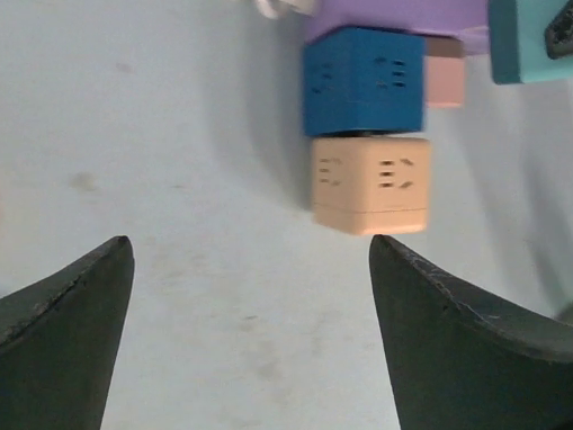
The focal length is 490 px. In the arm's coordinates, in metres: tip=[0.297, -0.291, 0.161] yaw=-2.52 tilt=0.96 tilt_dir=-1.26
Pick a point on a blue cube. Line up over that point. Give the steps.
Blue cube: at (363, 64)
Going straight down, the gripper lands at: (150, 222)
Gap right in the image ≈ 0.110 m
Gap up in the image ≈ 0.092 m
Image right, in the arm's axes = (cos(yaw), sin(yaw)) = (cos(-2.52), sin(-2.52)) = (-0.813, -0.582)
Image up, in the arm's axes = (-sin(yaw), cos(yaw)) = (0.582, -0.813)
Move = gap right × image right + gap up × image up = 0.110 × (-0.813, -0.582) + 0.092 × (0.582, -0.813) = (-0.036, -0.139) m
Target = tip + move = (0.297, -0.291) + (-0.036, -0.139) = (0.261, -0.430) m
Length of the move = √((-0.036)² + (-0.139)²) = 0.144 m
Lined up already (within 0.02 m)? 0.144 ≥ 0.02, so no
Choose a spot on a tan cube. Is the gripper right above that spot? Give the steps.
Tan cube: at (369, 169)
Going straight down, the gripper lands at: (150, 222)
Gap right in the image ≈ 0.112 m
Gap up in the image ≈ 0.031 m
Image right, in the arm's axes = (cos(yaw), sin(yaw)) = (cos(-2.52), sin(-2.52)) = (-0.813, -0.582)
Image up, in the arm's axes = (-sin(yaw), cos(yaw)) = (0.582, -0.813)
Move = gap right × image right + gap up × image up = 0.112 × (-0.813, -0.582) + 0.031 × (0.582, -0.813) = (-0.073, -0.090) m
Target = tip + move = (0.297, -0.291) + (-0.073, -0.090) = (0.224, -0.381) m
Length of the move = √((-0.073)² + (-0.090)²) = 0.116 m
Lined up (within 0.02 m)? 0.116 ≥ 0.02, so no
